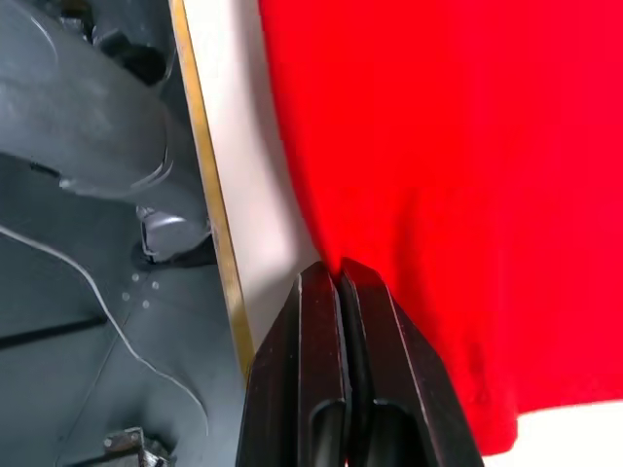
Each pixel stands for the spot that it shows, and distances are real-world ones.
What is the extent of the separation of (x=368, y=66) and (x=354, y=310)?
68mm

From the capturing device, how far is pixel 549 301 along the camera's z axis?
101mm

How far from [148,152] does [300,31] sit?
0.26 metres

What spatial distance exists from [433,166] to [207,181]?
0.06 m

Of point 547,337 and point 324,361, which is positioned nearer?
point 324,361

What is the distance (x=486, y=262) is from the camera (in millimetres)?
98

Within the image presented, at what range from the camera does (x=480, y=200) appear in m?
0.10

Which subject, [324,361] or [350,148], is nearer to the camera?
[324,361]

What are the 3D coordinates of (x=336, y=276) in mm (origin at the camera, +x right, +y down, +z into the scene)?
(5, 10, 85)

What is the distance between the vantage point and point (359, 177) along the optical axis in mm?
99

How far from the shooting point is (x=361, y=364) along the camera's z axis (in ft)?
0.20

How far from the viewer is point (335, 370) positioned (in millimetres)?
60

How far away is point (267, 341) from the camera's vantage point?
0.07m

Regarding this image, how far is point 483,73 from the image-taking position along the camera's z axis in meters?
0.11

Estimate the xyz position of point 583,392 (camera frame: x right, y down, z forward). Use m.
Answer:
(0.072, 0.043, 0.099)

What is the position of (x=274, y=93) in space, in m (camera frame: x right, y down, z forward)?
(-0.010, -0.036, 0.099)

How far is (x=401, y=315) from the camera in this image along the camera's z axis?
70 mm

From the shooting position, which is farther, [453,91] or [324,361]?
[453,91]

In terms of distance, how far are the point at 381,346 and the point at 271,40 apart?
8.1 cm
